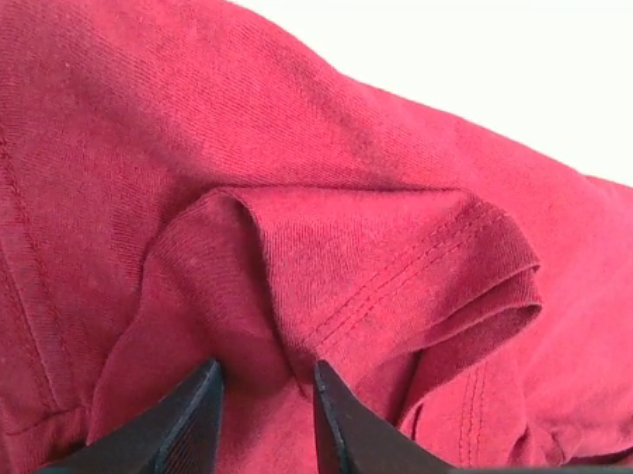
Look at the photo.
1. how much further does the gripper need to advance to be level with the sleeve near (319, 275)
1.0 centimeters
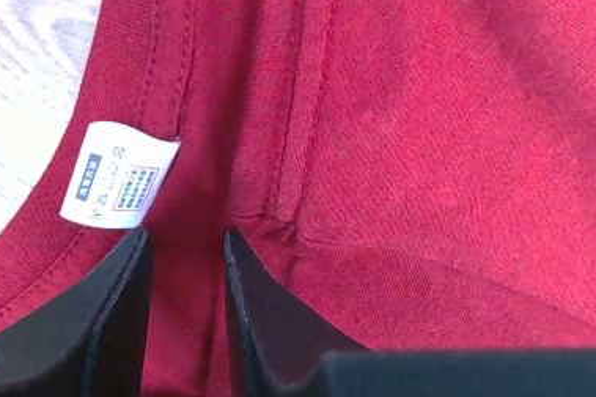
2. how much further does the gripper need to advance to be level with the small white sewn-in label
0.9 centimeters
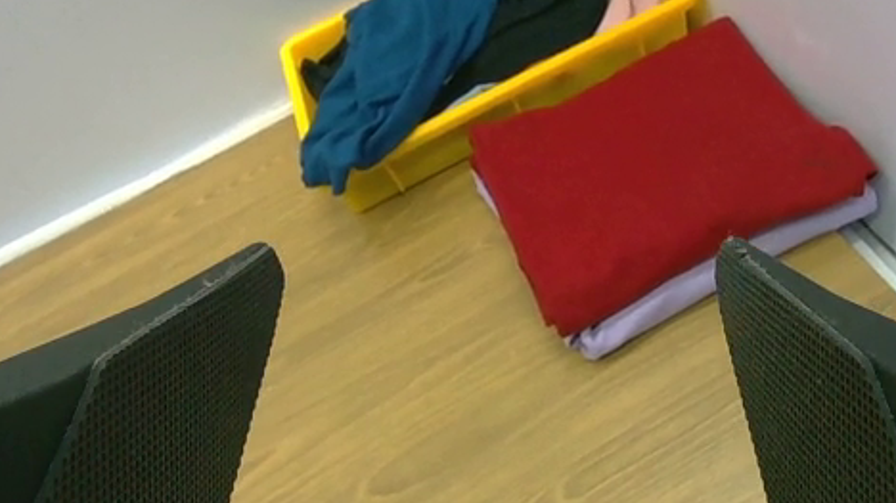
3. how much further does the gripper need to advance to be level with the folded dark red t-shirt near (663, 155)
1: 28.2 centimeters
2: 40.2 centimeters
1
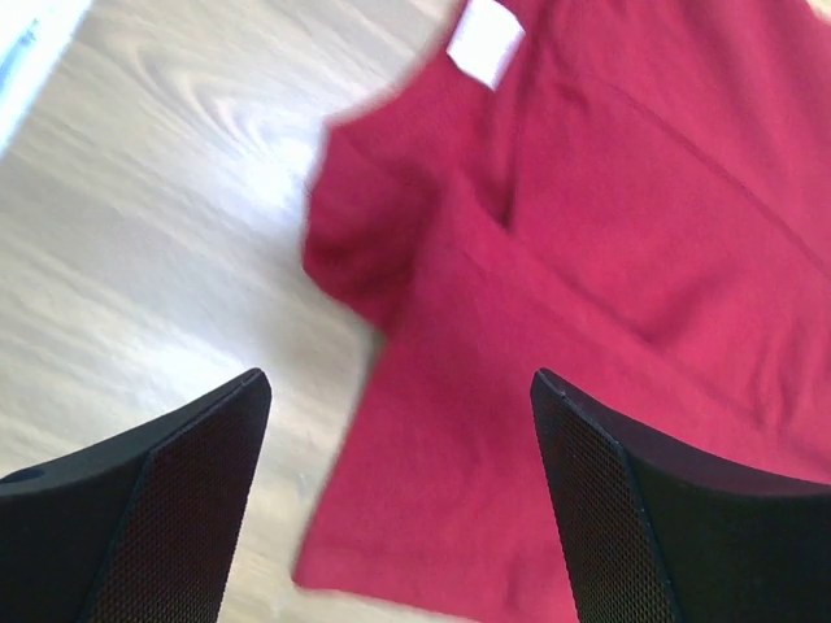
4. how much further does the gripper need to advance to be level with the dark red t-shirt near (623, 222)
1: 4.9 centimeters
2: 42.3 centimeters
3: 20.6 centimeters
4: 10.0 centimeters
4
